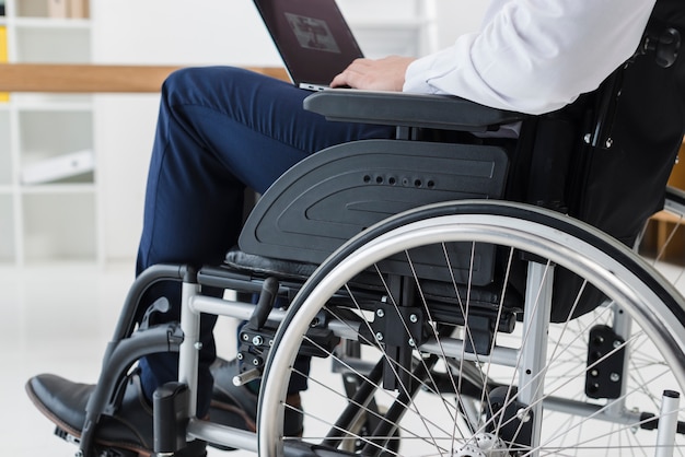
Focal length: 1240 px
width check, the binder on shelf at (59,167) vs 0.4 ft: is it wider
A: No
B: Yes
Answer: A
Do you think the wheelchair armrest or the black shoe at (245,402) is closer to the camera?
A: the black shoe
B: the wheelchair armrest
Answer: B
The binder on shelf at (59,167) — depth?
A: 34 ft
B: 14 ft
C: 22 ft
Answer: B
